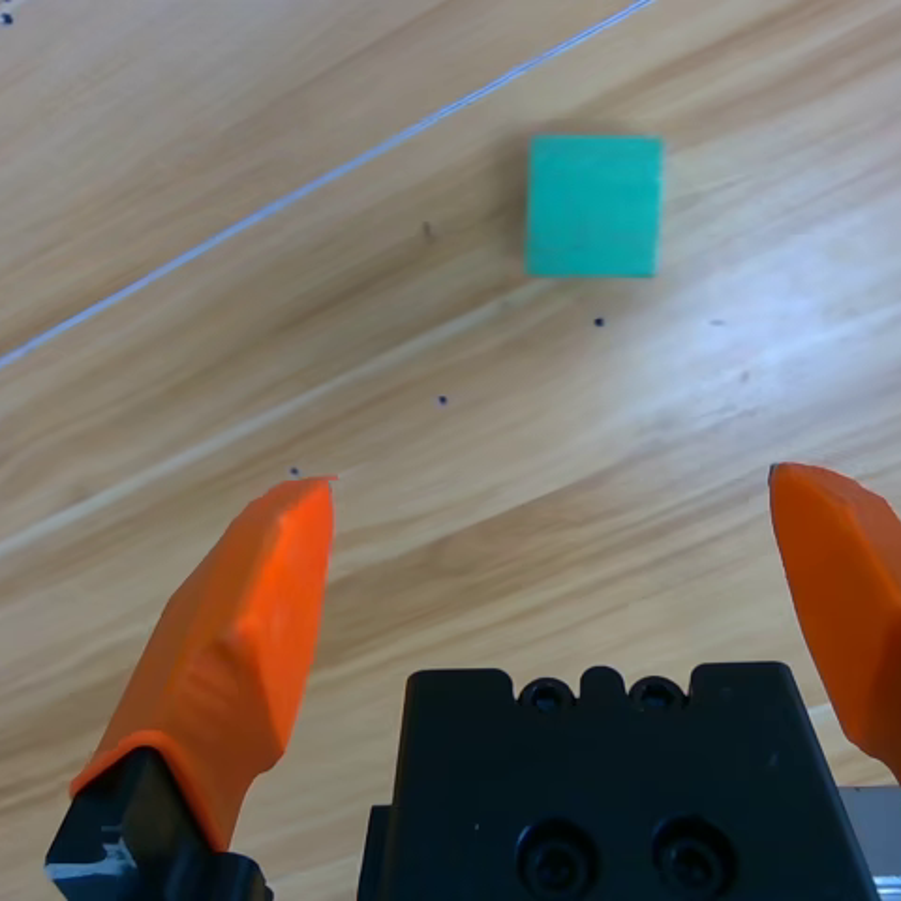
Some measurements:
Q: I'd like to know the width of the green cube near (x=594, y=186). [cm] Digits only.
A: 3.9
